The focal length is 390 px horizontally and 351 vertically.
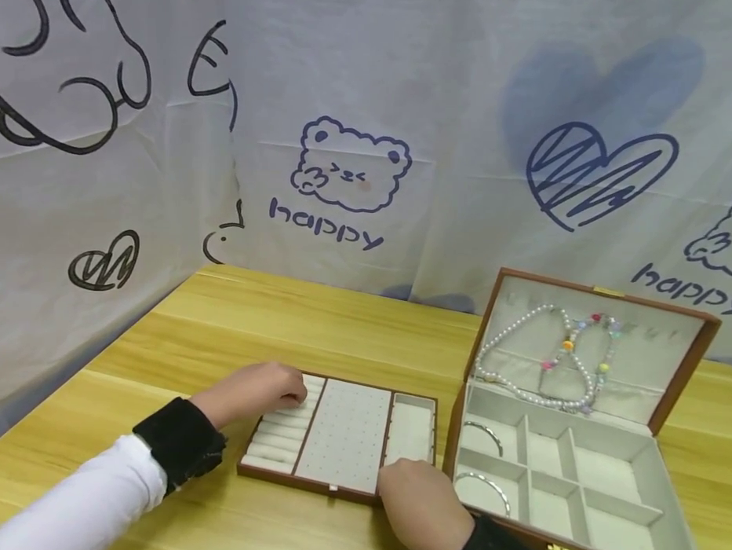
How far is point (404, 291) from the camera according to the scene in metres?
0.747

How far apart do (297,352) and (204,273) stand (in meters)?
0.295

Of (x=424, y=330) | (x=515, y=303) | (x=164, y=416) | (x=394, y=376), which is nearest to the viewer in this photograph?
(x=164, y=416)

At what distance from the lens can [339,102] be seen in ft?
1.821

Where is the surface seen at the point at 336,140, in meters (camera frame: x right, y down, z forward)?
(-0.044, -0.223, 0.589)

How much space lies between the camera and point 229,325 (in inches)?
24.96

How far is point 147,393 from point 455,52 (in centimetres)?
60.3

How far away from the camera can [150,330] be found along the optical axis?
60.8 cm

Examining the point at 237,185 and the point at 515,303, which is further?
the point at 237,185

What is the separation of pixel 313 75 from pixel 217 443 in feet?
1.669

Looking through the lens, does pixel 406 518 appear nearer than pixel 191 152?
Yes

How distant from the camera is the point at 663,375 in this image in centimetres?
47.4

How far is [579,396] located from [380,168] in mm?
443

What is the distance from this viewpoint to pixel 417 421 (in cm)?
54.5

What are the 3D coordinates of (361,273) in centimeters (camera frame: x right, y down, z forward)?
(-0.8, -0.3, 73.7)

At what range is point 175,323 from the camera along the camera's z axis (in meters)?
0.626

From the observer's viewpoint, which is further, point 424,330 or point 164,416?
point 424,330

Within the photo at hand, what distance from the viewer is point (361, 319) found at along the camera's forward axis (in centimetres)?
69.6

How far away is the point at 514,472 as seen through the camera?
0.455m

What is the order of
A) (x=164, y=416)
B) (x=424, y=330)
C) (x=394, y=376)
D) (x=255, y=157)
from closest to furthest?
(x=164, y=416)
(x=394, y=376)
(x=255, y=157)
(x=424, y=330)

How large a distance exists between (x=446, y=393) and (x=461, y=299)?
0.227 metres

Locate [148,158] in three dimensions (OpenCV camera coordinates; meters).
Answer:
(-0.301, -0.178, 0.541)

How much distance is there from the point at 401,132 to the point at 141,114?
0.346m
